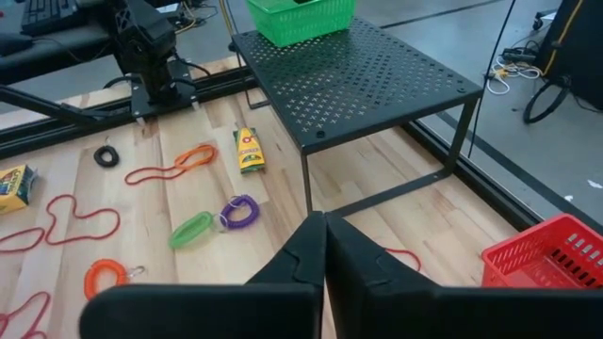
In the direction the fingers point, how far is the red basket at (549, 258) ahead of the jaws?
0.178m

Distance from the jaw tips to the green basket at (292, 22) along the approach axis?
0.378m

alignment move for the red basket at (549, 258)?
Right: 0.260m, down: 0.147m

To get my fingers lined up with the green basket at (292, 22), which way and how far do I move sideways?
Left: 0.021m

